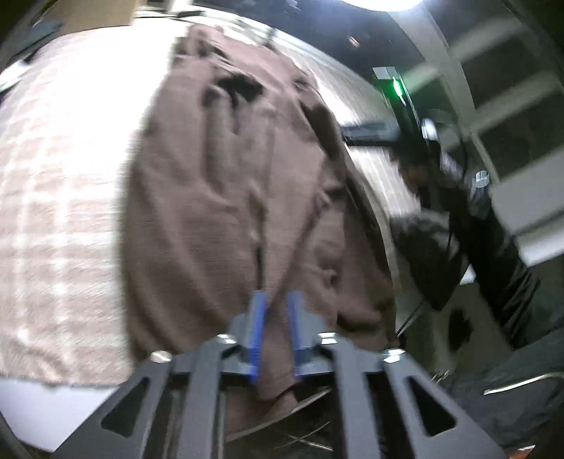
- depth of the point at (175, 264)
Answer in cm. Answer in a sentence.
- The point at (175, 264) is at a depth of 14.3 centimetres.
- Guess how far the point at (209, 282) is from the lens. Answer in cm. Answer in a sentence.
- From the lens, the point at (209, 282) is about 15.2 centimetres away.
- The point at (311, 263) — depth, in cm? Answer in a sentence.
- In this image, the depth of the point at (311, 263) is roughly 22.5 centimetres.
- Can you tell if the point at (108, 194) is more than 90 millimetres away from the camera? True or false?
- true
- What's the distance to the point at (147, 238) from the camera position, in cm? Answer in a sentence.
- The point at (147, 238) is at a depth of 13.9 centimetres.
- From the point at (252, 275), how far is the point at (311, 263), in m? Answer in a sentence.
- The distance separating the point at (252, 275) and the point at (311, 263) is roughly 0.076 metres.
